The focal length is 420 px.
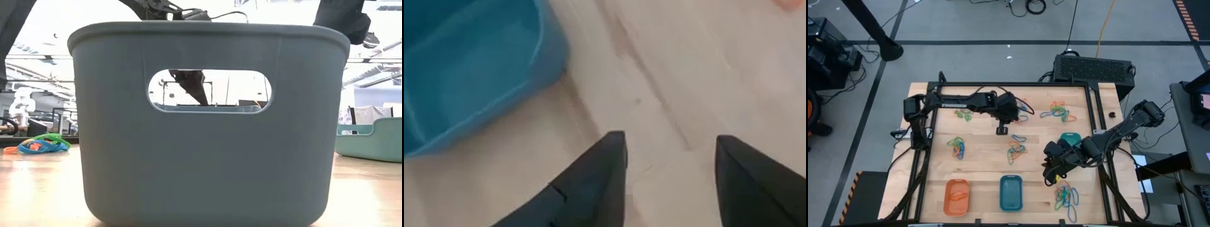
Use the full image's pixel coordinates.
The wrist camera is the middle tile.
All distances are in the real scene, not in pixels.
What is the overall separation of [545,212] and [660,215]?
0.201 meters

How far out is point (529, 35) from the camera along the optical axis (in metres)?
0.299

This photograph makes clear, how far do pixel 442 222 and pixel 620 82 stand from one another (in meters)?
0.159

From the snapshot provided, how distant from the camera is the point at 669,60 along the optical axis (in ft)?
0.871

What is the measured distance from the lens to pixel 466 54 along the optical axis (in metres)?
0.314

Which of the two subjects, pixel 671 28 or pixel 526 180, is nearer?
pixel 671 28

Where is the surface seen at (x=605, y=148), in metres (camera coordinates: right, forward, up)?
(0.000, 0.094, -0.007)

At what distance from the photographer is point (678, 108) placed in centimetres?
26.1

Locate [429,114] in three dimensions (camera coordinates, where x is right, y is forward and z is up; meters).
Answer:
(-0.128, 0.317, 0.000)

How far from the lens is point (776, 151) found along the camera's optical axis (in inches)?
9.42

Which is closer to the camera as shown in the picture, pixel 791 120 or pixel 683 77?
pixel 791 120

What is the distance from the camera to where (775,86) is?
0.243m

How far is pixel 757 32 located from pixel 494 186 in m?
0.200

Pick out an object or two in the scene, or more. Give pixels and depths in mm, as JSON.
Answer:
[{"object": "blue basket", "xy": [430, 56], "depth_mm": 322}]

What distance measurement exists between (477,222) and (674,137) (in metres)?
0.146

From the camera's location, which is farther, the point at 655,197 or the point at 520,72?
the point at 520,72

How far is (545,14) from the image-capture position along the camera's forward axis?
235mm

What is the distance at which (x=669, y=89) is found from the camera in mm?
264
